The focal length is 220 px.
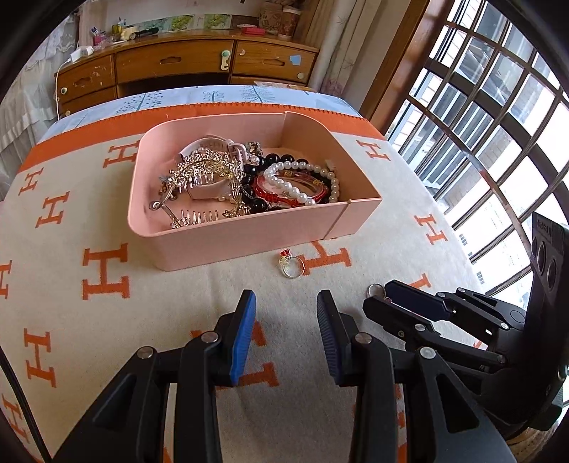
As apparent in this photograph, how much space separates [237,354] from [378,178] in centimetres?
26.5

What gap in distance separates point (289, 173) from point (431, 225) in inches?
7.83

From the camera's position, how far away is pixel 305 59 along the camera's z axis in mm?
673

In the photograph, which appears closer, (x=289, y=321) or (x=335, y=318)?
(x=335, y=318)

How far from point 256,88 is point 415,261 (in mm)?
404

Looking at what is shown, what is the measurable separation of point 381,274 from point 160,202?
190mm

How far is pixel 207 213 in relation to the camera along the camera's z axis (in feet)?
0.551

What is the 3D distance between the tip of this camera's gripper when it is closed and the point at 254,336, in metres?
0.032

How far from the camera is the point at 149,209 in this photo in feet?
0.466

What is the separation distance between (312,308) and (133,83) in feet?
3.464

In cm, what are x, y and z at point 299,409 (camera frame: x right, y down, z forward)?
(1.1, 10.7, 11.0)

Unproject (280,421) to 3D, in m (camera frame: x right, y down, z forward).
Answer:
(-0.001, 0.113, 0.103)

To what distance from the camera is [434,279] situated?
193 millimetres

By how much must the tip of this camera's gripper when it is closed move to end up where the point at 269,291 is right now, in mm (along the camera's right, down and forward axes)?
(-9, 0, 20)

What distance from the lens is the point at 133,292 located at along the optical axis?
124 millimetres

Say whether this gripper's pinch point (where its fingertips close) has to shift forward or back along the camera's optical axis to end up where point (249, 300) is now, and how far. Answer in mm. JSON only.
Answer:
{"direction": "back", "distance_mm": 20}

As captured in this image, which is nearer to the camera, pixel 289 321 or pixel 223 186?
pixel 289 321

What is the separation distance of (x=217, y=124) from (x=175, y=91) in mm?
238

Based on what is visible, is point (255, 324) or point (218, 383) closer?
point (218, 383)

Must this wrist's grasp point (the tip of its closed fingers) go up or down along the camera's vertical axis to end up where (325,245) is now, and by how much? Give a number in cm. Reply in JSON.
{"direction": "up", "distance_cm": 3.2}

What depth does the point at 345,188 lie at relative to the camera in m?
0.192

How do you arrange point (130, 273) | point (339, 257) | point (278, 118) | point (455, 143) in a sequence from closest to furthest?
point (130, 273) → point (339, 257) → point (278, 118) → point (455, 143)

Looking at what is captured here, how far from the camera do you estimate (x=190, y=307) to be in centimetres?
13.0

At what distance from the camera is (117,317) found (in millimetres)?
111

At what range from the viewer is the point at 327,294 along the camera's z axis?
0.114m

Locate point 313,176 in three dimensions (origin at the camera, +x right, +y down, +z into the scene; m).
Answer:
(0.029, -0.063, 0.203)

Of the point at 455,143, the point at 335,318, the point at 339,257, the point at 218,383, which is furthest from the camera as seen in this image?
the point at 455,143
